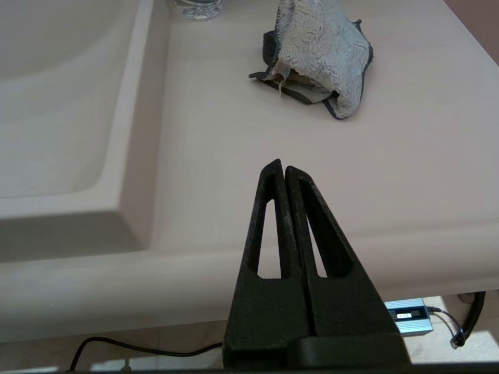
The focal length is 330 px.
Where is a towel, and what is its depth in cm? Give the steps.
Pixel: (315, 51)
Opposite edges: (272, 30), (364, 73)
Span in the image = √((364 - 272)² + (73 - 30)²) = 102 px
Physical span ≈ 9.5 cm
Distance = focal length × physical span / span in the image = 330 × 9.5 / 102 = 30.7 cm
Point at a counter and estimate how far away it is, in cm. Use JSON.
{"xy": [448, 171], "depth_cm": 28.3}
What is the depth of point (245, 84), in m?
0.34
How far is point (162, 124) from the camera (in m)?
0.31
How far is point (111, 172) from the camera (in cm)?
21.4
